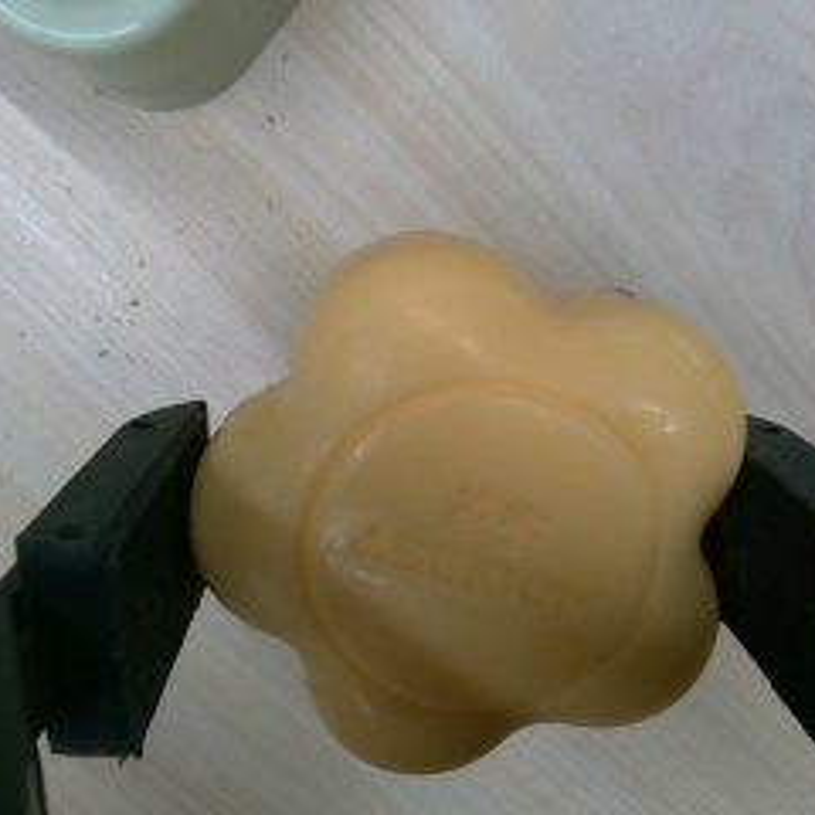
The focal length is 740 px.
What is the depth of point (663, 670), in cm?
8.0
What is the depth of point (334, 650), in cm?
7.9
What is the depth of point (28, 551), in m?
0.066
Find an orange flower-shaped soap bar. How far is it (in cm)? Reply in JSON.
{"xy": [473, 511], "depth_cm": 7.3}
